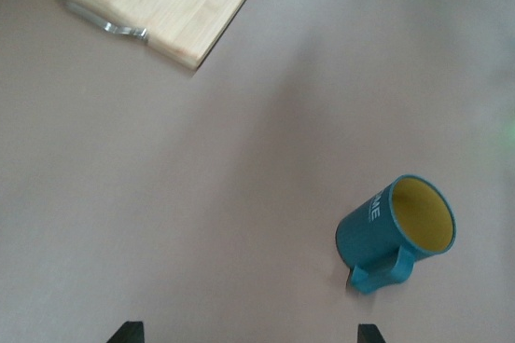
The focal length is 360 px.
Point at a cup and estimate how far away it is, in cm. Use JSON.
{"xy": [393, 239], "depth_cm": 32.5}
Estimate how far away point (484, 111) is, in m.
0.685
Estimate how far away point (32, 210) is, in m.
0.287
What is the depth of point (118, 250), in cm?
30.1
